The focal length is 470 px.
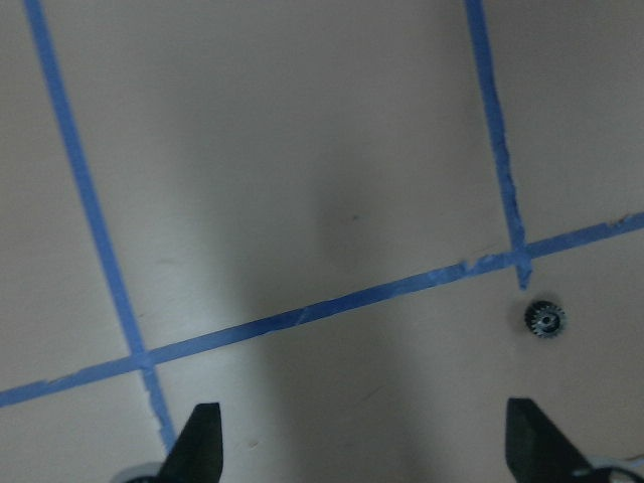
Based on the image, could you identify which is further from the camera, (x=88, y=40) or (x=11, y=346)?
(x=11, y=346)

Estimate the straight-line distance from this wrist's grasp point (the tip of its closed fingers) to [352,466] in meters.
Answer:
0.171

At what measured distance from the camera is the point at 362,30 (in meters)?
0.270

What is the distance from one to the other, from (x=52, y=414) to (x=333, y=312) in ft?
0.635

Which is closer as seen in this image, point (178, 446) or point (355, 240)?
point (178, 446)

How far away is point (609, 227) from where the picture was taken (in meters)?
0.286

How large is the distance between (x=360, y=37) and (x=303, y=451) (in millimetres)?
260

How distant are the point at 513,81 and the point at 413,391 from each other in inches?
7.88

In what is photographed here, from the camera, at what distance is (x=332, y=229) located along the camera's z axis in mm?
285

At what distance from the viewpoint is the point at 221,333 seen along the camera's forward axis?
294 mm

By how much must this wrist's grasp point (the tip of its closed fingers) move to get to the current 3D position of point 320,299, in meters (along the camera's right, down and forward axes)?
(-0.015, -0.022, 0.131)

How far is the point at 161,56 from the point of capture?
0.890ft

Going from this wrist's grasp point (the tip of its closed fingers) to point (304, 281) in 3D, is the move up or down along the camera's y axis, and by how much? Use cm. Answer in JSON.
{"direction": "up", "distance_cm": 3.4}

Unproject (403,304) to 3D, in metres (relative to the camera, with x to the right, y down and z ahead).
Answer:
(0.049, 0.038, 0.292)

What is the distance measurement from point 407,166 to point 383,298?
0.270ft

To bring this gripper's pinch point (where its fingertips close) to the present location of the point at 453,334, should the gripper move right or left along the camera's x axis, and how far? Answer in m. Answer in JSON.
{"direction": "right", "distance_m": 0.069}

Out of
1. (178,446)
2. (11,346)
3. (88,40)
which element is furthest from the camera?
(11,346)

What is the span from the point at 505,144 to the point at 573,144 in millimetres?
41

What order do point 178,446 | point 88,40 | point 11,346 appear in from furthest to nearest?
point 11,346 > point 88,40 > point 178,446

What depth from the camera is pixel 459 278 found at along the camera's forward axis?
0.290 meters

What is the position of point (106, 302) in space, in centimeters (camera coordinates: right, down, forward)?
(-13.6, 3.7, 29.1)

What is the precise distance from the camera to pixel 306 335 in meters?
0.294

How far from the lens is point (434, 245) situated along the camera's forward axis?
0.941 ft

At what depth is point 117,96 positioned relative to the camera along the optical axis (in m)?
0.274

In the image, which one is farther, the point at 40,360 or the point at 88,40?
the point at 40,360

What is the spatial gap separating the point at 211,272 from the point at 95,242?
0.073m

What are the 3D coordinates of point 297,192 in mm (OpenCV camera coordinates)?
(-17, -31, 282)
